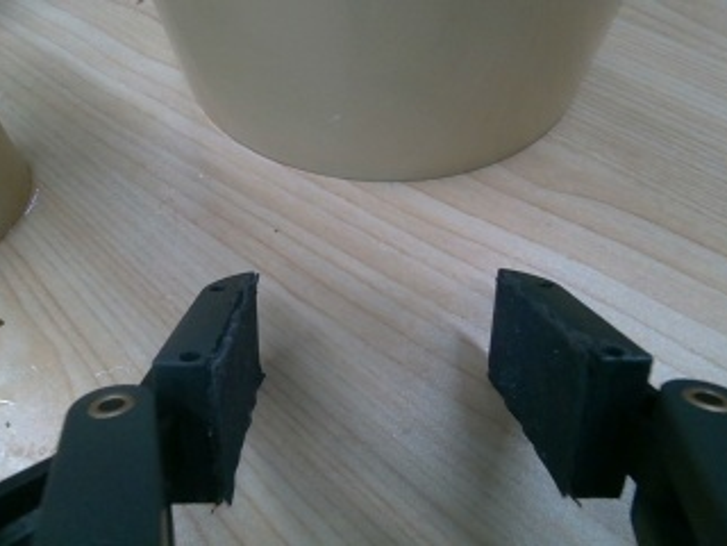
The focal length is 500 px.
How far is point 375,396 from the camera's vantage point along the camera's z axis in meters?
0.107

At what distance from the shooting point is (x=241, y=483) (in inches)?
3.81

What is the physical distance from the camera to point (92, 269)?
4.72 inches

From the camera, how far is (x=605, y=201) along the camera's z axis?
0.138m

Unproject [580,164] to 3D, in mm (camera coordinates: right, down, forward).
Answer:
(62, -31, 145)

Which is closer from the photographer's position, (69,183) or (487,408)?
(487,408)

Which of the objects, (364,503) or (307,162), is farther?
(307,162)

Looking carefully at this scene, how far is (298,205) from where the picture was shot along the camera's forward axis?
133 mm

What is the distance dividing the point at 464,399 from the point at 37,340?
0.098 meters

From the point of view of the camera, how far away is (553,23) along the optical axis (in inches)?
4.27

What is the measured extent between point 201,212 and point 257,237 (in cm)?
1.8

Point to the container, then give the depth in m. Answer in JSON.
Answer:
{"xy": [387, 78], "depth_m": 0.109}

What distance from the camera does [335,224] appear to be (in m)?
0.130

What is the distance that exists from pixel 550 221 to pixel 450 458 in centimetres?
6.8

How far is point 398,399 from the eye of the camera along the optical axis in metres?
0.107

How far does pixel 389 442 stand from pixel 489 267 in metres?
0.050

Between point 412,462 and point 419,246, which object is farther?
point 419,246

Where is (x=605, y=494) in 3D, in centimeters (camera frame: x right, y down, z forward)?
(3.4, 3.1, 7.1)
